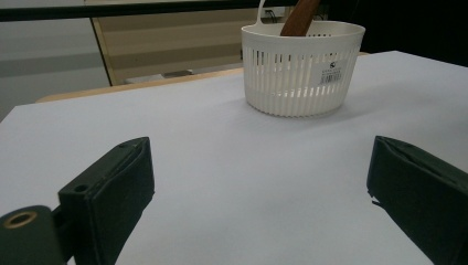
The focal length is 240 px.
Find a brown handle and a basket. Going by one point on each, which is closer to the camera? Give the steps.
Brown handle: at (298, 17), depth ~ 31.3 cm
Basket: at (300, 69), depth ~ 27.5 cm
Comparison: 27.5 < 31.3
Answer: basket
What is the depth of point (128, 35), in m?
1.266
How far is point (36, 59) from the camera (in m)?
1.147
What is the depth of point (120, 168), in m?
0.071
